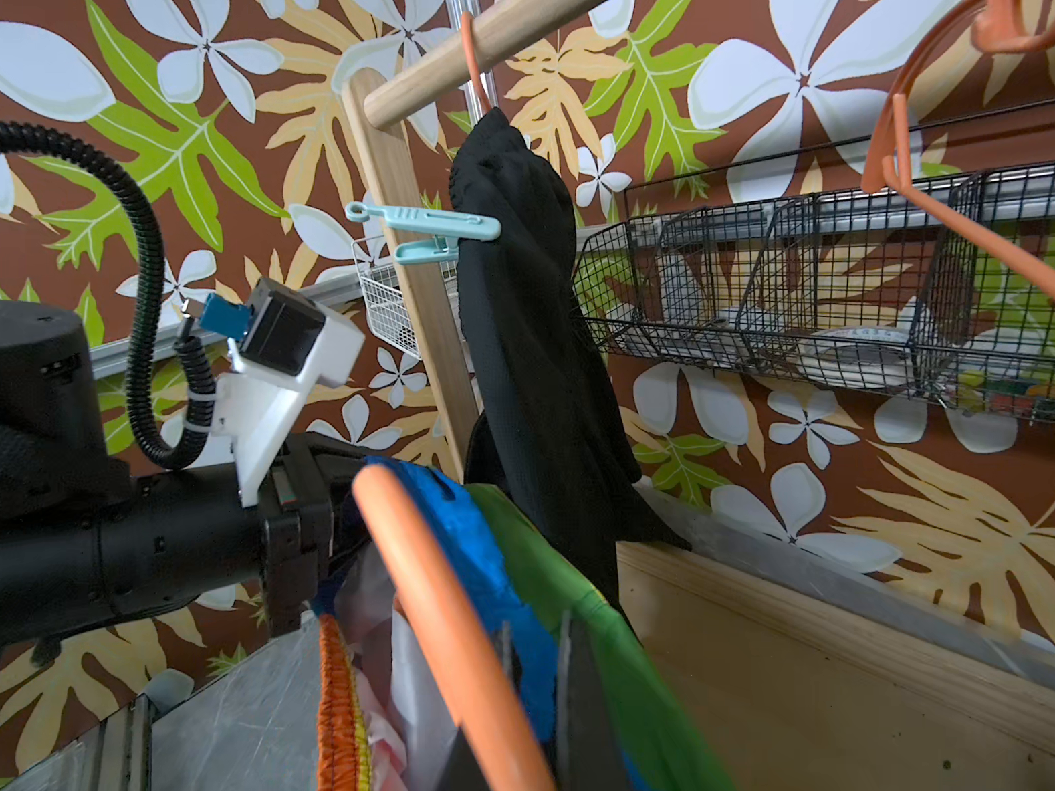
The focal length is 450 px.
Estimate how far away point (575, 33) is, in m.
0.574
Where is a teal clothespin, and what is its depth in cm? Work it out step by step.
Location: (450, 227)
Edge pixels: (418, 263), (424, 208)
Size in pixels = √((424 − 418)² + (263 − 208)²) = 55 px
Physical size ≈ 2.8 cm
Depth = focal length × physical size / size in pixels = 450 × 2.8 / 55 = 22.9 cm
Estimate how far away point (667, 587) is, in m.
0.562
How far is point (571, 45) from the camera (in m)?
0.583
